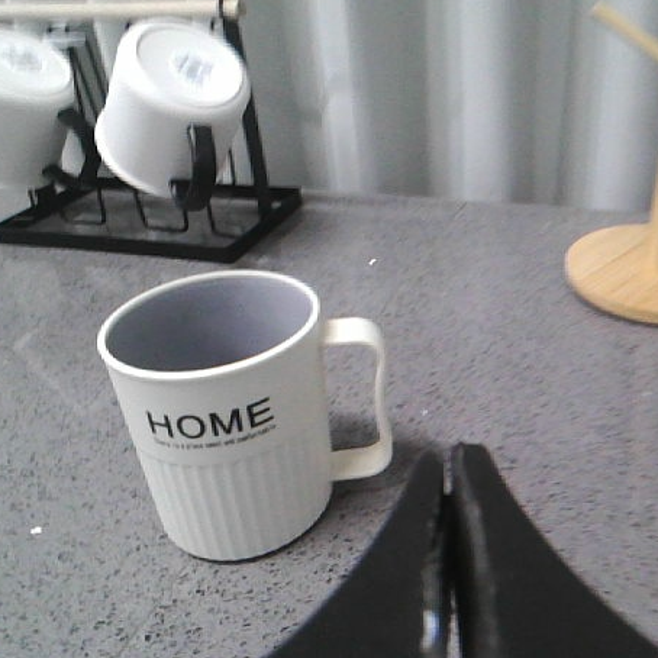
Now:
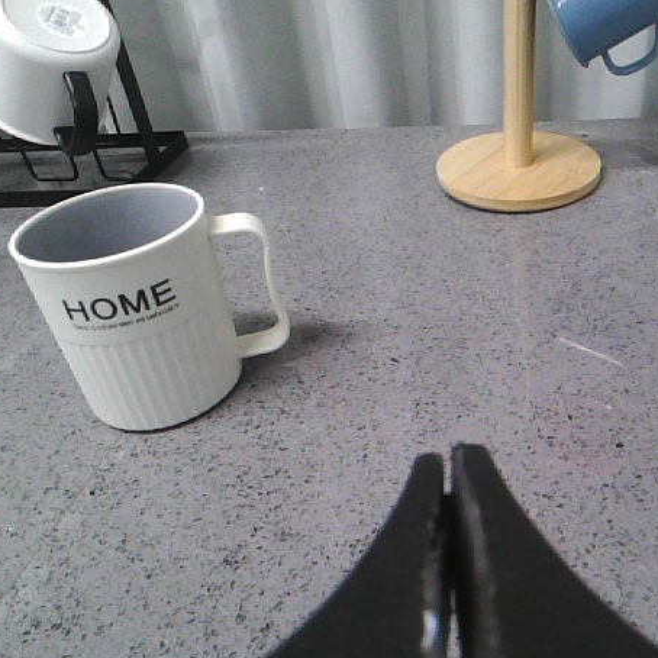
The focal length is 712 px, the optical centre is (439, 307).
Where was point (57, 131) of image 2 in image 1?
[173, 183]
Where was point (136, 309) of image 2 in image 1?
[227, 430]
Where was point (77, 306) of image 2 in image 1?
[162, 420]
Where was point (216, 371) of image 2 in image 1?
[304, 500]
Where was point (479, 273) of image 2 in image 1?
[612, 399]
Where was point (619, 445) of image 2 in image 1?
out of view
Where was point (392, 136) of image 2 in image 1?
[516, 215]
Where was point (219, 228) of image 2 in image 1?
[332, 336]
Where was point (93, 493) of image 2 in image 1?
[148, 638]
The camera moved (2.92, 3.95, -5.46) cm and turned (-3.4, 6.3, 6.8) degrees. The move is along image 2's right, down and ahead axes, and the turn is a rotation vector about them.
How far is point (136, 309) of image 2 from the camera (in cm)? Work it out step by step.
Same point in image 1: (227, 430)
Lens distortion: small
Without the rotation = (227, 430) rotated by (3.4, -6.3, -6.8) degrees = (156, 420)
Parallax in y = 420 - 309 = 111 px
Pixels from centre = 420 - 307 = 113 px
Depth = (focal length × move down - pixels from centre × move ahead) / parallax = (712 × 3.95 - 113 × (-5.46)) / 111 = (2812.4 - (-616.98)) / 111 = 3429.38 / 111 = 30.9 cm
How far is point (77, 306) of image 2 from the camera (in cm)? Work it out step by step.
Same point in image 1: (162, 420)
Lens distortion: small
Without the rotation = (162, 420) rotated by (3.4, -6.3, -6.8) degrees = (85, 420)
Parallax in y = 420 - 306 = 114 px
Pixels from centre = 420 - 307 = 113 px
Depth = (focal length × move down - pixels from centre × move ahead) / parallax = (712 × 3.95 - 113 × (-5.46)) / 114 = (2812.4 - (-616.98)) / 114 = 3429.38 / 114 = 30.1 cm
